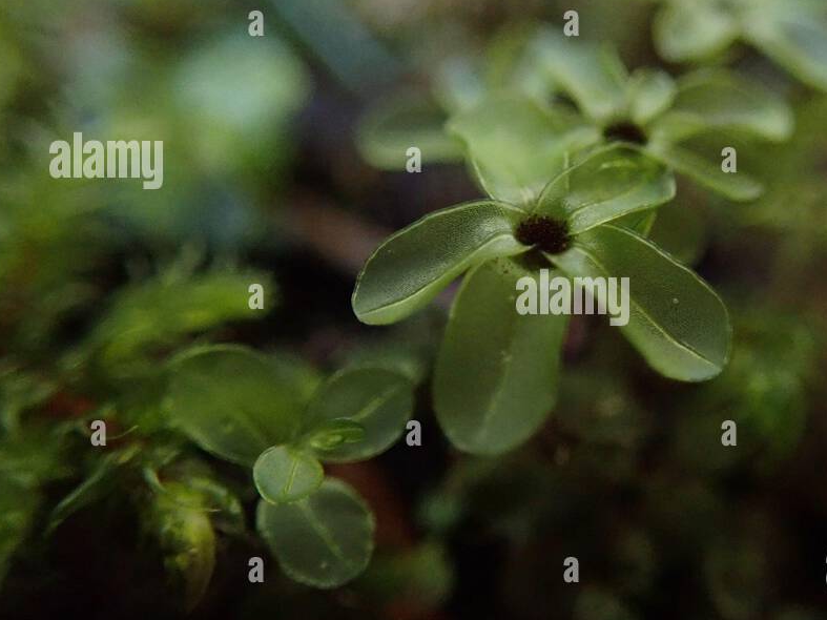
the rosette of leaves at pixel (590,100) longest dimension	0.4 in
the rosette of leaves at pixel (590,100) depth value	1.3 in
